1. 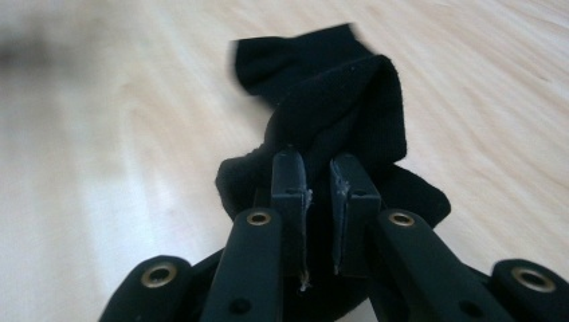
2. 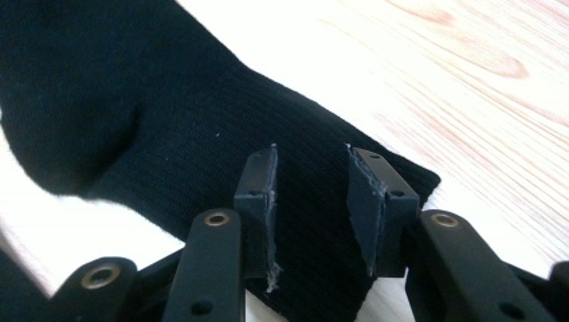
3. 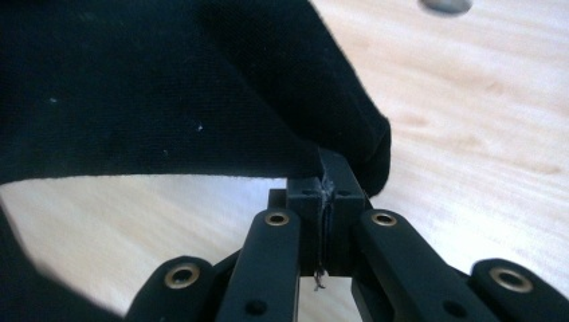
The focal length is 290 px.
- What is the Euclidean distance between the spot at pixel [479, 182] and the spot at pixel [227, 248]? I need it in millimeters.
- 162 mm.
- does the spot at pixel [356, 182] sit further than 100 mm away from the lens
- No.
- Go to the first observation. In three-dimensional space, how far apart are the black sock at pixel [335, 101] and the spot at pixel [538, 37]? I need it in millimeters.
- 258 mm.
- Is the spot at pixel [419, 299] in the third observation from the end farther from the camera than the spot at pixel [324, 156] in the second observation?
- No.
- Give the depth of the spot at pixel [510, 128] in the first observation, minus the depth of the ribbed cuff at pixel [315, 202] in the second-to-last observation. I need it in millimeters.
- 109 mm.
